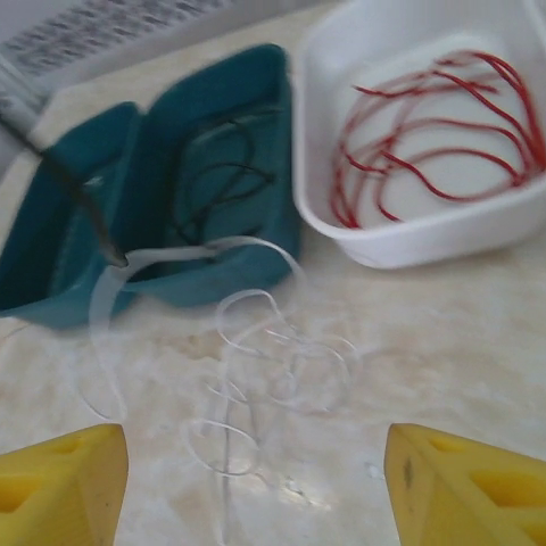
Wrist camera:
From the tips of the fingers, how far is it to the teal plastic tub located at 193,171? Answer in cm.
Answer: 41.1 cm
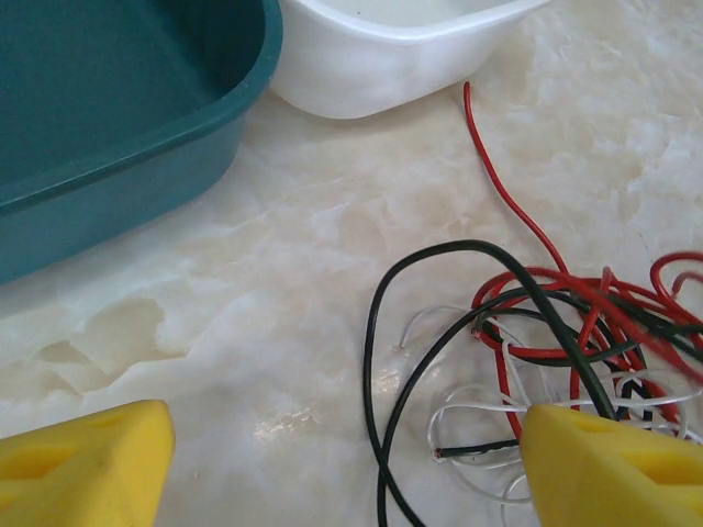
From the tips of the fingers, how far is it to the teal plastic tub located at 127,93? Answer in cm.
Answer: 16.5 cm
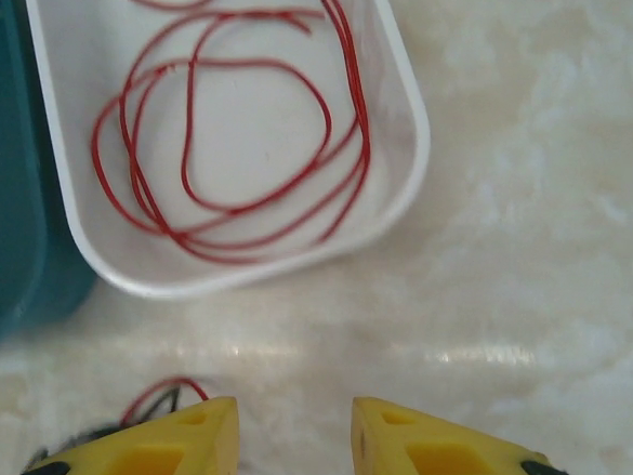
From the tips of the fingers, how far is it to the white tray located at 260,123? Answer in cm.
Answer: 19.4 cm
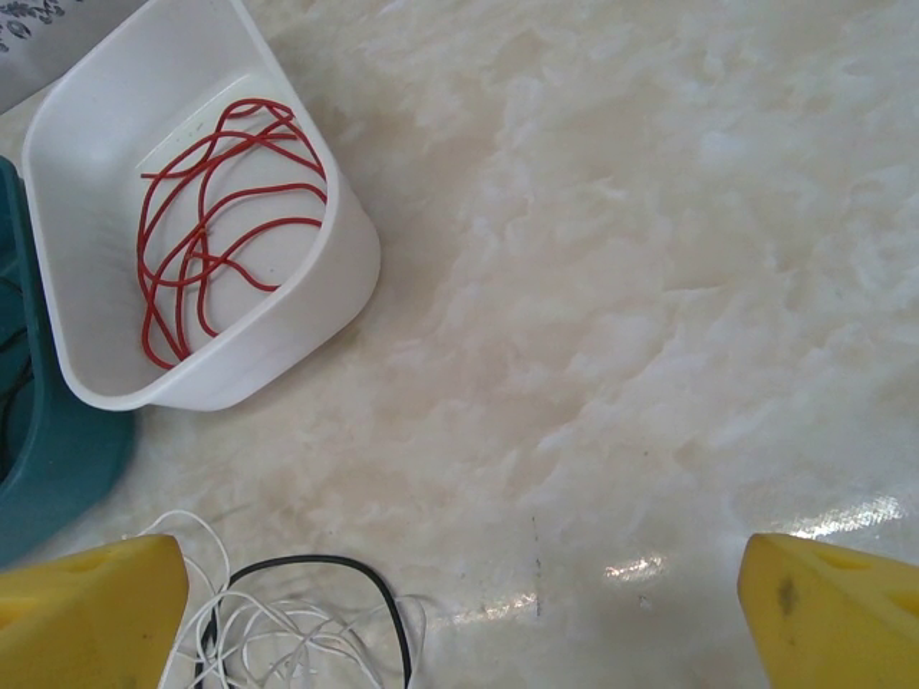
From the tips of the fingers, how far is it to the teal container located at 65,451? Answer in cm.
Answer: 26.0 cm
